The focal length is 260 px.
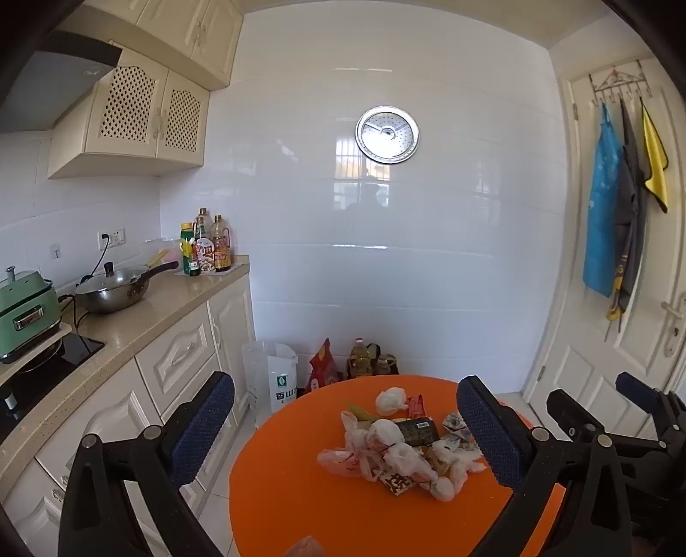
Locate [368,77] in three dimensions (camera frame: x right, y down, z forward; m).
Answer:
(0.115, -0.958, 0.909)

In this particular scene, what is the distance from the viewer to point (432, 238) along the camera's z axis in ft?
3.824

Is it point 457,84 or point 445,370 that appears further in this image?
point 445,370

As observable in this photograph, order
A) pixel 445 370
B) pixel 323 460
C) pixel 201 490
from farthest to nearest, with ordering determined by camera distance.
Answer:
pixel 445 370, pixel 201 490, pixel 323 460

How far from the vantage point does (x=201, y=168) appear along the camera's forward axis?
1.110m

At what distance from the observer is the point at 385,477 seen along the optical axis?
1.130 feet

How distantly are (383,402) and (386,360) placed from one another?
2.867 feet

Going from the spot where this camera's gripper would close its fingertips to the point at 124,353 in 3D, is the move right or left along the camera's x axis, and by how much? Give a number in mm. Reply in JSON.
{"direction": "left", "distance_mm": 547}

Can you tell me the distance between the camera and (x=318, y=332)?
1.387 metres

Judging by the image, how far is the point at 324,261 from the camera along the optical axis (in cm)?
124.9

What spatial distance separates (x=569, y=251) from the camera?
102.9cm

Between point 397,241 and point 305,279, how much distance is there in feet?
1.543

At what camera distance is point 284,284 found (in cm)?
130.7

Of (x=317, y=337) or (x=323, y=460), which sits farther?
(x=317, y=337)

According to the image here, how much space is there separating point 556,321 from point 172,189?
7.229 ft

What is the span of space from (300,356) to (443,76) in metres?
1.613

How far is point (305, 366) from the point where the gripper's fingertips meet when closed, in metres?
1.398

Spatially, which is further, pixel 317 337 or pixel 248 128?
pixel 317 337

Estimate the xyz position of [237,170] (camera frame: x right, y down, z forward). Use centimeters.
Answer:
(-49.8, -57.9, 111.2)

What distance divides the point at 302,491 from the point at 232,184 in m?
1.247

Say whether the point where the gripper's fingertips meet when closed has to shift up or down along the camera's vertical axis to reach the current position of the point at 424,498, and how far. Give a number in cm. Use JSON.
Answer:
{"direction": "down", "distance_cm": 28.4}

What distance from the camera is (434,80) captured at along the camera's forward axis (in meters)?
0.881

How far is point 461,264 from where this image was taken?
1197 mm

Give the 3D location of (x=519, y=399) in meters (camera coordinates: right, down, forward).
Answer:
(1.103, 0.666, 1.319)

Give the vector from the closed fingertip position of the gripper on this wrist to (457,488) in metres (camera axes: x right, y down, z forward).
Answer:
(0.183, 0.276, 0.185)

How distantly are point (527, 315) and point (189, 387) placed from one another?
1.662m

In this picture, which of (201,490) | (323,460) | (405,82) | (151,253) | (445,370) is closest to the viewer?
(323,460)
